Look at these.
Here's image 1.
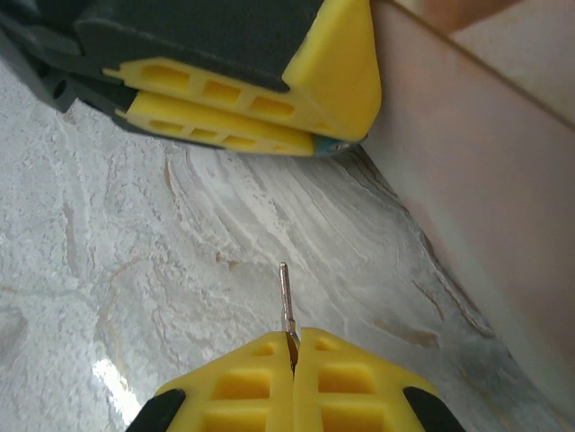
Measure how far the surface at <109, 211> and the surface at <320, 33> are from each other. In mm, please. About 153 mm
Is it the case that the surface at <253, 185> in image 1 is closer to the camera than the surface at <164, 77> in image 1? No
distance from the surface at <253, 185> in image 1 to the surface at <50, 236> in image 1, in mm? About 109 mm
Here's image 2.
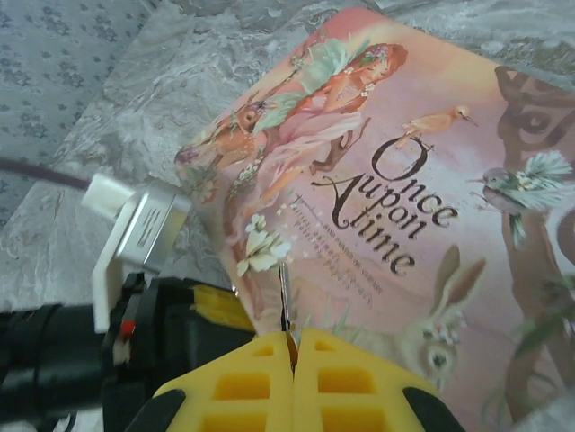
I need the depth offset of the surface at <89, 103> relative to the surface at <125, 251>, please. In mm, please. About 507 mm
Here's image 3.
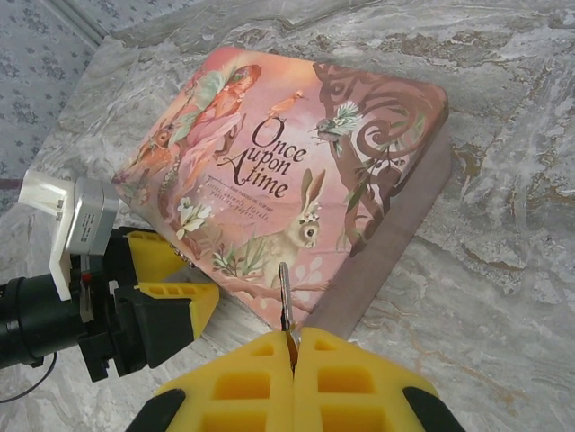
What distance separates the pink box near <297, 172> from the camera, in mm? About 236 mm
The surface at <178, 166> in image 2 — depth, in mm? About 258 mm
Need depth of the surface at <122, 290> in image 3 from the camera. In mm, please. About 236 mm
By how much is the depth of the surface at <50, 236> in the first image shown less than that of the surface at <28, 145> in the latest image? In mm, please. 510 mm
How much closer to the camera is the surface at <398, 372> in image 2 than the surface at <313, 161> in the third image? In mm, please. 166 mm
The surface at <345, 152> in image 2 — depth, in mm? About 195 mm
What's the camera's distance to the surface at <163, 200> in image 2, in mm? About 174 mm
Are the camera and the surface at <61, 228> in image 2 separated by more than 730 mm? No
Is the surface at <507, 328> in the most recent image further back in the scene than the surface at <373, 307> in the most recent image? No
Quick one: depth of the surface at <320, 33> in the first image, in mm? About 70 mm
